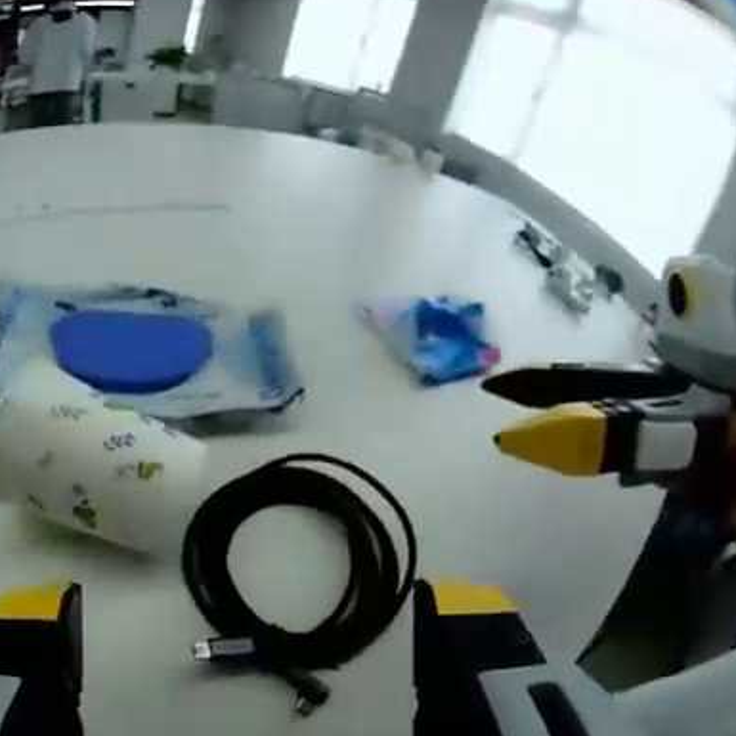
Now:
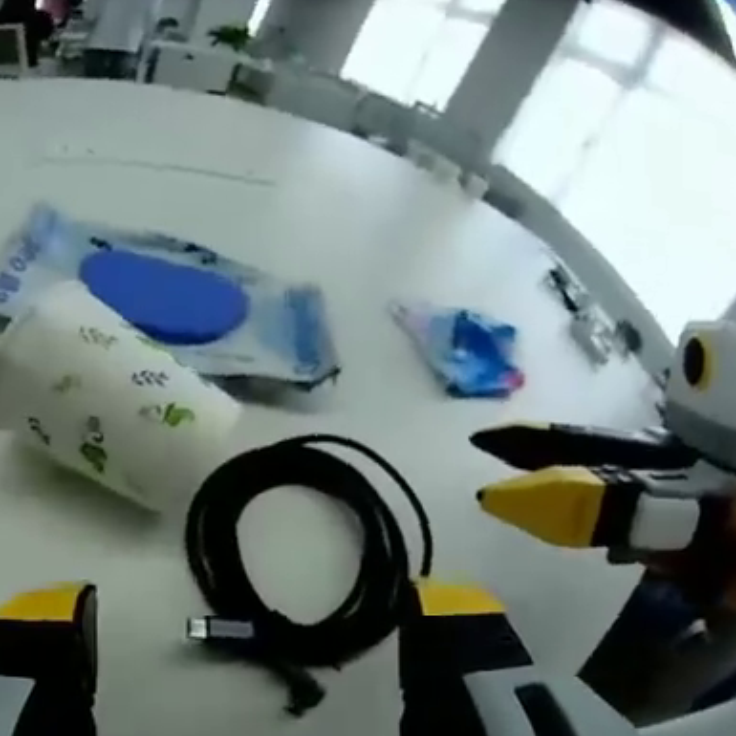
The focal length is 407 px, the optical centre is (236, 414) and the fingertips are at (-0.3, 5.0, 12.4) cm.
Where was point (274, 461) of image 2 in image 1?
[256, 486]
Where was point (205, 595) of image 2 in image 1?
[206, 618]
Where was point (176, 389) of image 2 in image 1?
[144, 447]
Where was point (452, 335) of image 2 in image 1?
[417, 327]
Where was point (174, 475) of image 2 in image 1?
[158, 520]
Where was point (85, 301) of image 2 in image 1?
[53, 378]
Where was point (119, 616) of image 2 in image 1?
[129, 650]
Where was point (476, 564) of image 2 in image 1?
[468, 558]
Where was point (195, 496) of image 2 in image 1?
[187, 531]
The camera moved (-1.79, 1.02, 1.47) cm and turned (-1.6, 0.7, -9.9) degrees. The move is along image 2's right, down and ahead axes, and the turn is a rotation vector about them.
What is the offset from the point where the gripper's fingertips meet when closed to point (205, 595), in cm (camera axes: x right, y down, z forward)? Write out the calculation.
Match in image 1: (206, 618)
Lens distortion: too large to triangulate
Depth by eye: about 15.3 cm
Right of the camera: about -1.3 cm
Down from the camera: about 7.3 cm
From the fingertips = (right, down, depth) - fingertips = (-1.3, 7.3, 15.3) - (-0.3, 5.0, 12.4) = (-1.0, 2.3, 2.9) cm
Between the fingers? no
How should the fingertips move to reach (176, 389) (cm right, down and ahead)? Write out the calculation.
Match in image 1: (144, 447)
Lens distortion: small
Without the rotation = (144, 447) rotated by (1.6, -0.7, 9.9) degrees = (136, 419)
Disparity in x = 136 - 176 = -40 px
Pixels from centre = 136 - 236 = -100 px
Depth = (focal length * move right - pixels from centre * move ahead) / disparity = (407 * (-1.79) - (-100) * 1.47) / (-40) = (-728.53 - (-147)) / (-40) = -581.53 / (-40) = 14.5 cm
Right of the camera = (x - centre x) * depth / focal length = (176 - 236) * 14.5 / 407 = -2.1 cm
Down from the camera = (y - centre y) * depth / focal length = (389 - 414) * 14.5 / 407 = -0.9 cm
From the fingertips = (right, down, depth) - fingertips = (-2.1, -0.9, 14.5) - (-0.3, 5.0, 12.4) = (-1.8, -5.9, 2.1) cm
Between the fingers? no
